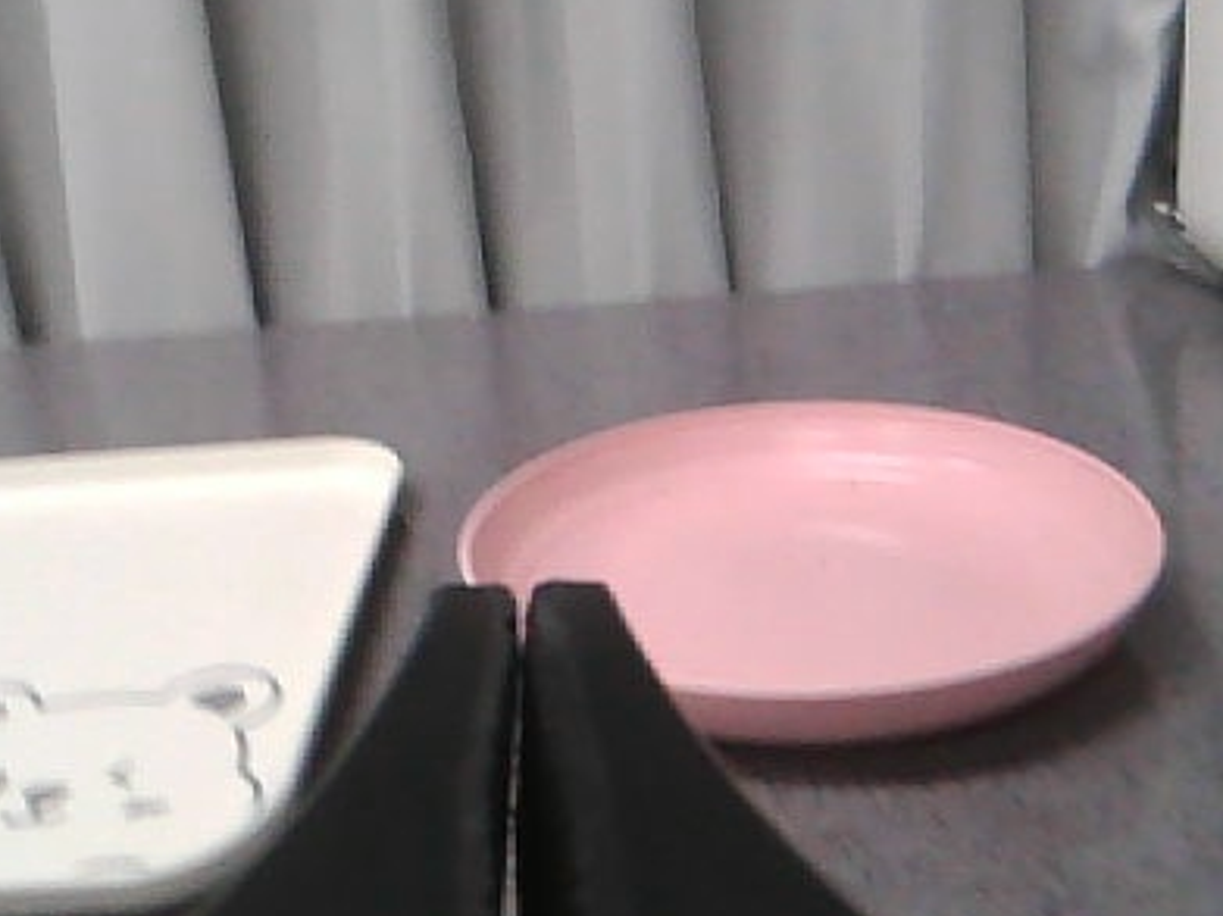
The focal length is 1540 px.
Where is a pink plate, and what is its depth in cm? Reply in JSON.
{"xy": [814, 551], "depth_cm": 48.7}
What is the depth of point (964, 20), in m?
0.772
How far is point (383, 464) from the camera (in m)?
0.578
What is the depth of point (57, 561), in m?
0.540
